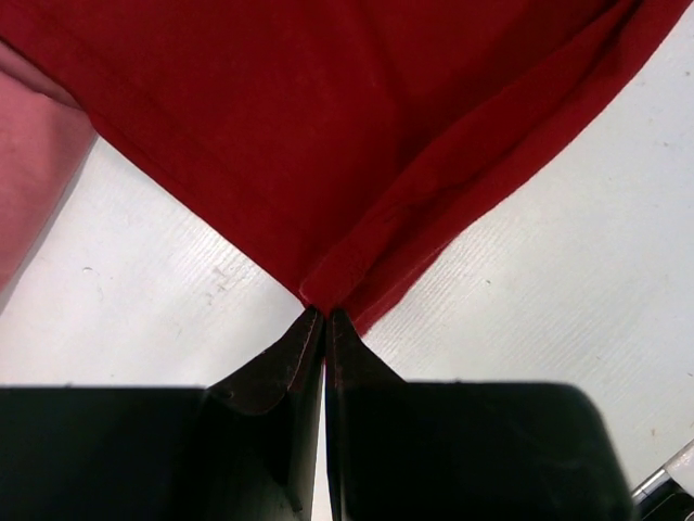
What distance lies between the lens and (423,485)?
0.03 m

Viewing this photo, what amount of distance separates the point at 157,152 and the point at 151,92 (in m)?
0.03

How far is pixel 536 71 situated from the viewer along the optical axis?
0.23 meters

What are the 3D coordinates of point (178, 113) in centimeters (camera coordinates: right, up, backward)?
(-9.5, 8.9, -24.3)

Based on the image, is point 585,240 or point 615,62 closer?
point 615,62

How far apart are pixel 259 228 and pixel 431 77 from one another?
132mm

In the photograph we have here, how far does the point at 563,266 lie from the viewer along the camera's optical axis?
266 millimetres

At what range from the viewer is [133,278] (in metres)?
0.27

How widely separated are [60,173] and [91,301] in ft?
0.28

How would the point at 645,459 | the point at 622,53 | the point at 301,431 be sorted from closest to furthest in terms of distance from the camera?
the point at 301,431 → the point at 622,53 → the point at 645,459

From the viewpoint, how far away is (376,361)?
0.10 meters

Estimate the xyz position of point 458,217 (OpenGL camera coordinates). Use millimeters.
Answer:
(67, 29, -245)

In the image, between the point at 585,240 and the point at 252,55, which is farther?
the point at 585,240

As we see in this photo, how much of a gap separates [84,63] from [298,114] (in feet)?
0.40

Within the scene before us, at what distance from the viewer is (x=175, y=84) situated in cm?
23.9

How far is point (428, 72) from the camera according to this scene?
0.24 meters

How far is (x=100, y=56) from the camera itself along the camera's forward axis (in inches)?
9.22

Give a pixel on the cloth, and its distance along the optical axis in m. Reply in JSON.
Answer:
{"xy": [325, 130], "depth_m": 0.244}
